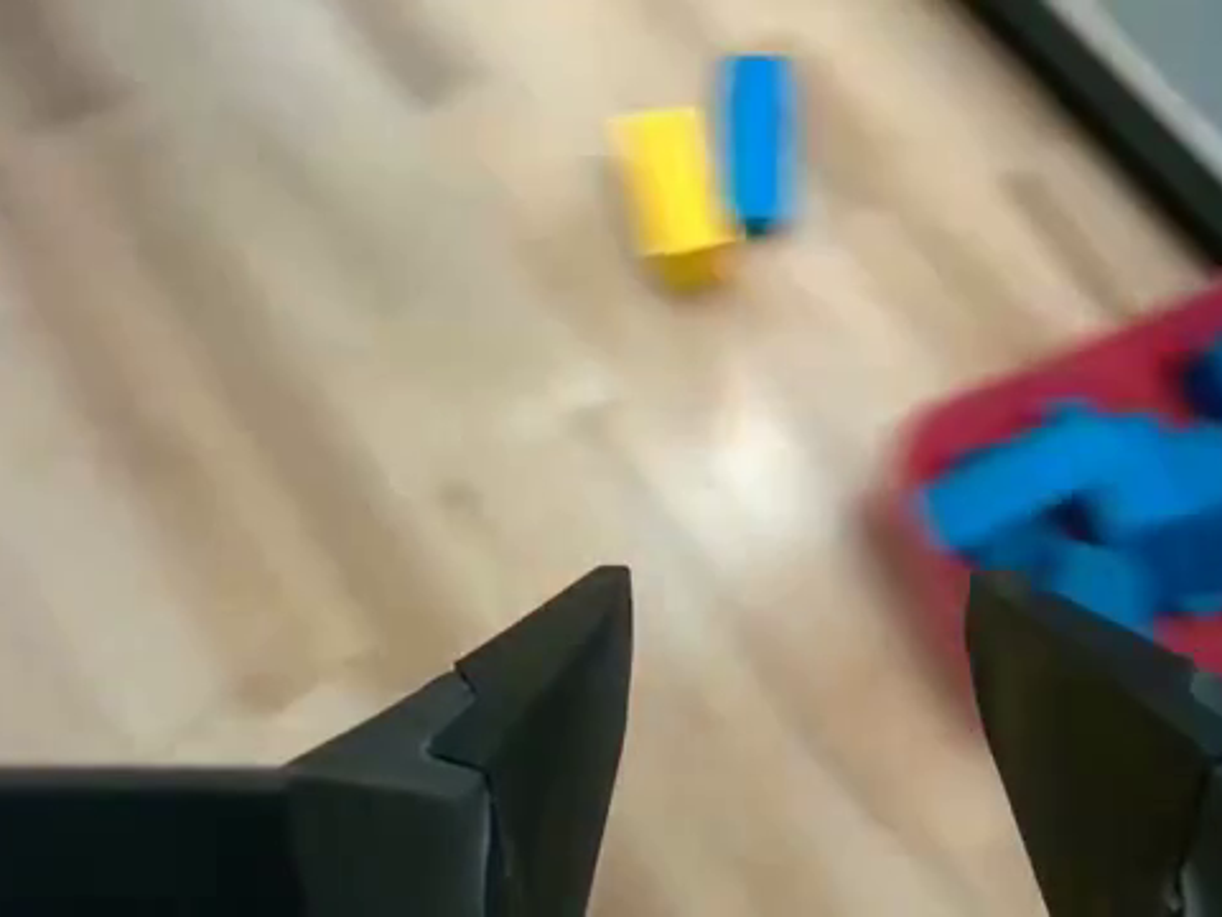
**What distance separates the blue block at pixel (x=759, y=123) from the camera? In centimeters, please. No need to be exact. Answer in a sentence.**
The distance between the lens and the blue block at pixel (x=759, y=123) is 33 cm.

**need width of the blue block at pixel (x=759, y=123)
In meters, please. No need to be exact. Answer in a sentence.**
Width-wise, the blue block at pixel (x=759, y=123) comes in at 0.03 m.

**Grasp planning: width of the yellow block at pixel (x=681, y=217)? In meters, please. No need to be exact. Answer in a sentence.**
To fit around the yellow block at pixel (x=681, y=217), the fingers should spread 0.03 m.

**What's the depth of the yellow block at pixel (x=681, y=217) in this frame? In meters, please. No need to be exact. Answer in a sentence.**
In this image, the depth of the yellow block at pixel (x=681, y=217) is roughly 0.31 m.

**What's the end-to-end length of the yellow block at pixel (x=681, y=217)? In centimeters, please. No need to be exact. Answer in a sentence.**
In the real world, the longest dimension of the yellow block at pixel (x=681, y=217) is about 7 cm.

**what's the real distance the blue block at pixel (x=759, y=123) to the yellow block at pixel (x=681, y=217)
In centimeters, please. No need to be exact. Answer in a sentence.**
distance from the blue block at pixel (x=759, y=123) to the yellow block at pixel (x=681, y=217) is roughly 6 cm

